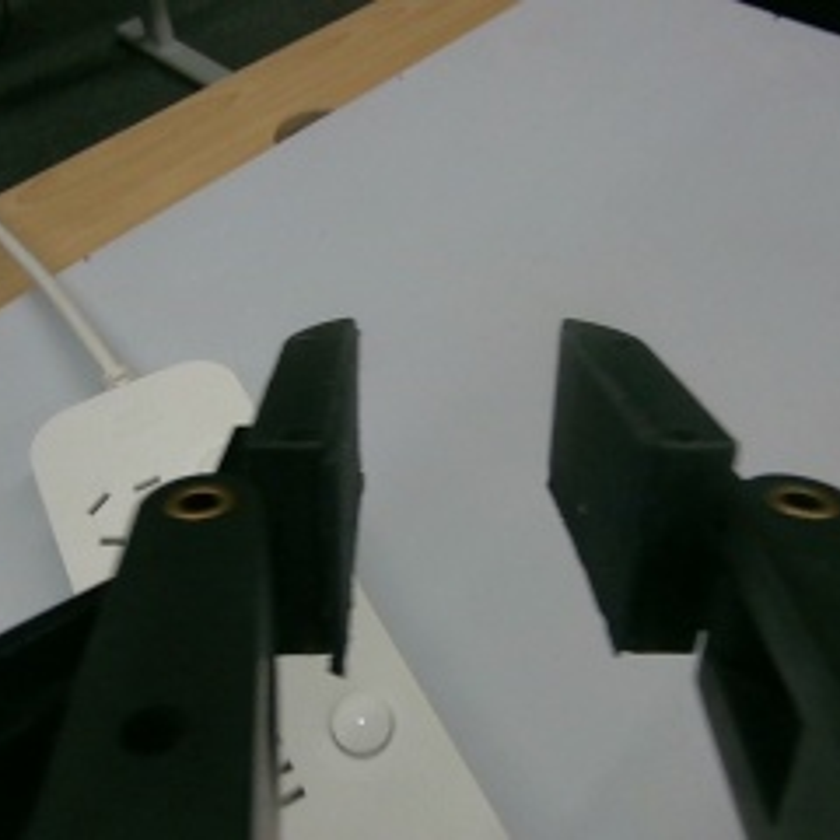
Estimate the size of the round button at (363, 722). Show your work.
Actual size: about 1.4 cm
Edge pixels: (340, 746), (384, 701)
Size in pixels = sqrt((384 - 340)^2 + (746 - 701)^2) = 63 px
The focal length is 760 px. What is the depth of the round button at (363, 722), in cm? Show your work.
Depth = focal length * actual size / size in pixels = 760 * 1.4 / 63 = 16.9 cm
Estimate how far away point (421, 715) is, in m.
0.183
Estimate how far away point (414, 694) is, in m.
0.186
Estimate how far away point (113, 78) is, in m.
1.726
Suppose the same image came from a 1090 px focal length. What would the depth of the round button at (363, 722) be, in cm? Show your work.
Depth = focal length * actual size / size in pixels = 1090 * 1.4 / 63 = 24.2 cm
